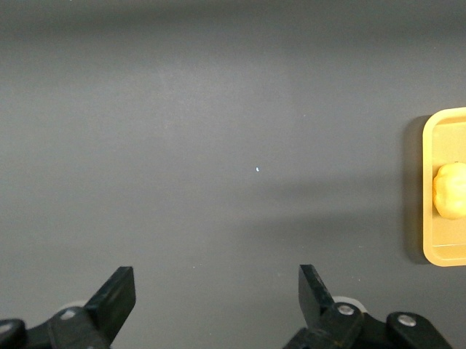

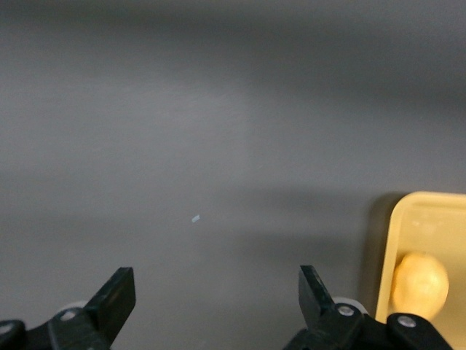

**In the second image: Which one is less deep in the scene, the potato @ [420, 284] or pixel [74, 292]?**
The potato @ [420, 284]

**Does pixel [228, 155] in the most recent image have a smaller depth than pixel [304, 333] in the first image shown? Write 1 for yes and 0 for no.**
0

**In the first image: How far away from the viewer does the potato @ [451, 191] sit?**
43.7 cm

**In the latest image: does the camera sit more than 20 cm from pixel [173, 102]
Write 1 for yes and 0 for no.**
1

